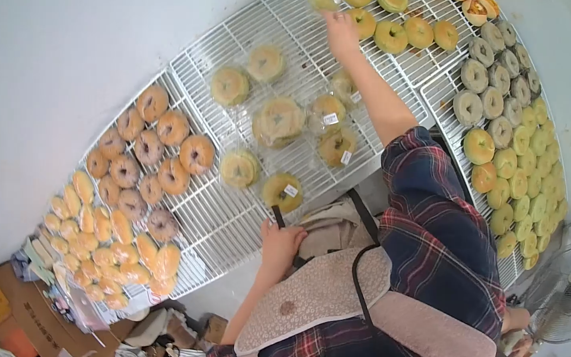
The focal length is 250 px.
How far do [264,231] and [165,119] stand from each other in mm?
387

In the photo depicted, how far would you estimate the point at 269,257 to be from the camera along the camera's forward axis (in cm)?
46.5

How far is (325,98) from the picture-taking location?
21.23 inches

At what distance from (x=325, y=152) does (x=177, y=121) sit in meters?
0.388

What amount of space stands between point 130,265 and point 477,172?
1130 millimetres

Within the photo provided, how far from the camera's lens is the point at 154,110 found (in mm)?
575

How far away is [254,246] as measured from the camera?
67.5 cm

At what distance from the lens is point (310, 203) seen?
0.631 meters

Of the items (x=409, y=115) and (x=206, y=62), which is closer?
(x=409, y=115)

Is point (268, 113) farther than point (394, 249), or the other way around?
point (268, 113)

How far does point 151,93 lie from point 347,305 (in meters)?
0.674

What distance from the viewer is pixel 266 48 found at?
54.9cm

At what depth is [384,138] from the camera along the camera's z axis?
1.221 ft

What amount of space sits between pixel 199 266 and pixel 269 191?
13.66 inches

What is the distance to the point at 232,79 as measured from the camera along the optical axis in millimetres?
563

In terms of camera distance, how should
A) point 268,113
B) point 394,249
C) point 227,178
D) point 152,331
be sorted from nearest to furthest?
1. point 394,249
2. point 268,113
3. point 227,178
4. point 152,331

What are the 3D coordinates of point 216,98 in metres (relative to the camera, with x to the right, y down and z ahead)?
(-0.172, -0.196, 0.569)

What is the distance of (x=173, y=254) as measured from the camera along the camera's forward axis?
647 millimetres

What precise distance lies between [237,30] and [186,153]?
0.363m

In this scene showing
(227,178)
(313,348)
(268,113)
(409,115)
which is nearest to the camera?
(313,348)

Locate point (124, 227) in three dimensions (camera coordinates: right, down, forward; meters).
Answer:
(-0.508, 0.164, 0.644)

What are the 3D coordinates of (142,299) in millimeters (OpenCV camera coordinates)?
(-536, 467, 729)
